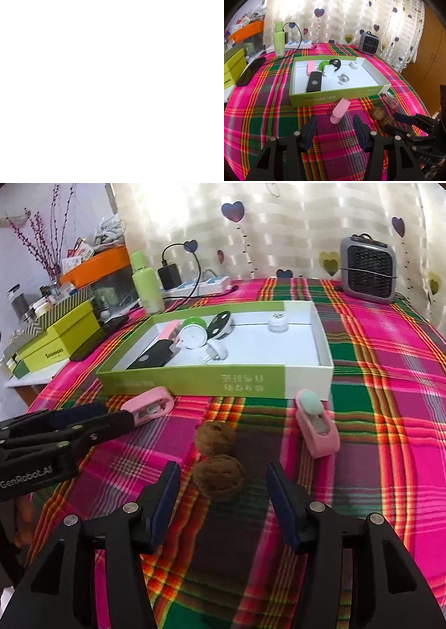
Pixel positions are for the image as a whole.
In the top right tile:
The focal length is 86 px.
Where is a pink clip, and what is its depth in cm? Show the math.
Pixel: (340, 111)
Opposite edges: (331, 123), (346, 99)
Apparent size = sqrt((346 - 331)^2 + (123 - 99)^2) = 28 px
Real size ≈ 4.8 cm
Depth = focal length * real size / apparent size = 86 * 4.8 / 28 = 14.7 cm
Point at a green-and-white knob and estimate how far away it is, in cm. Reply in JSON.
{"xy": [326, 68], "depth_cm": 20.0}
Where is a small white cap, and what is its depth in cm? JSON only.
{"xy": [354, 64], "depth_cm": 26.1}
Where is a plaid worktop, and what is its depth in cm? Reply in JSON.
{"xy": [265, 114], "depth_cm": 12.2}
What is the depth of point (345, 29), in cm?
46.7
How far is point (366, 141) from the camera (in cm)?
6.7
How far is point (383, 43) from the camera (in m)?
0.566
